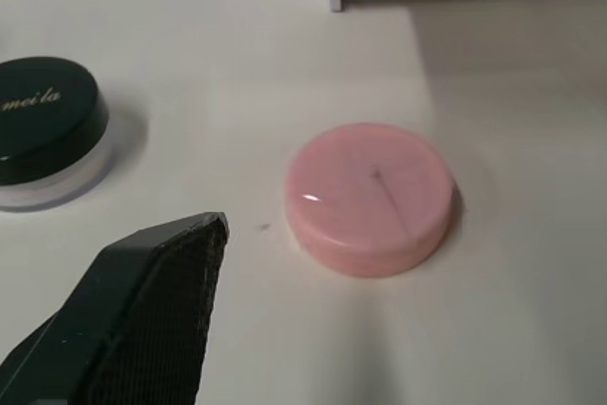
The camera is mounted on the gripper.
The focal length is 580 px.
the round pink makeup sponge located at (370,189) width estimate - 2.1 inches.
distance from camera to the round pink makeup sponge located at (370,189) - 7.4 inches.
